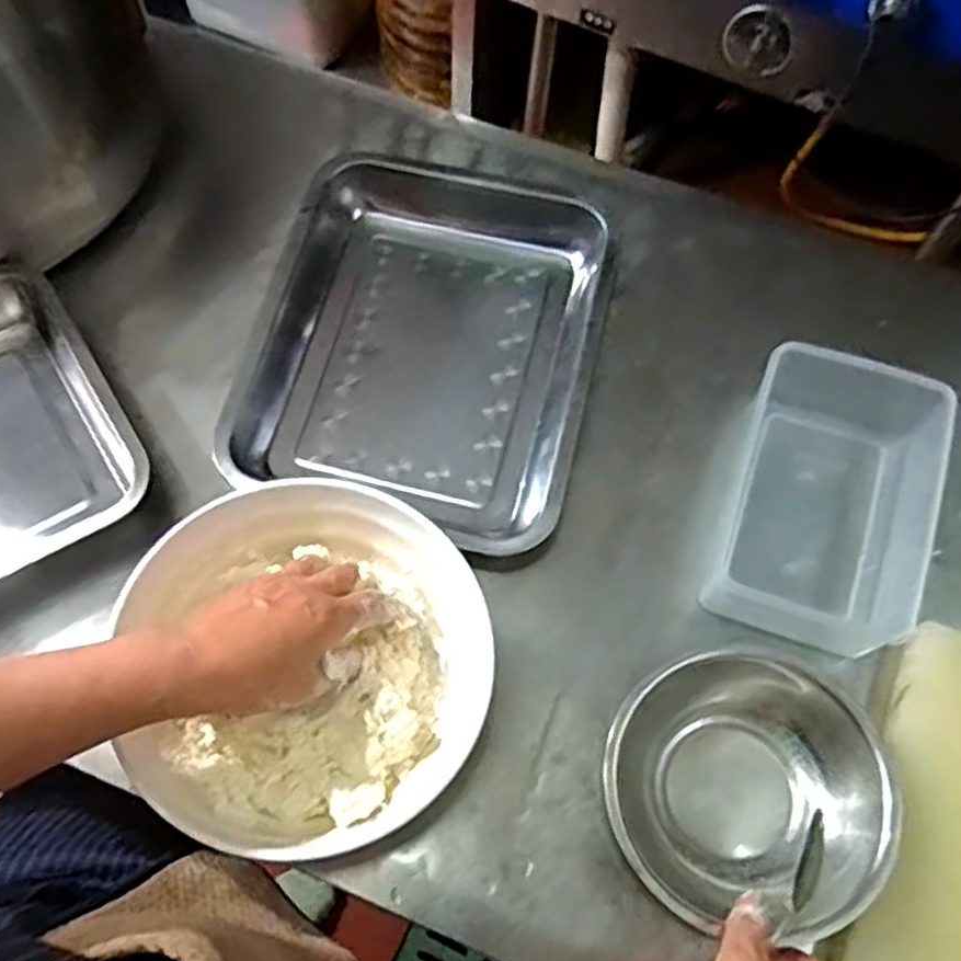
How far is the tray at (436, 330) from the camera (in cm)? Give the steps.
Endpoints: (569, 196), (465, 552)
Actual span ≈ 27.4 cm
Apparent span = √((569 − 465)² + (552 − 196)²) = 371 px
Focal length ≈ 850 px
Depth = focal length × actual span / apparent span = 850 × 27.4 / 371 = 62.8 cm
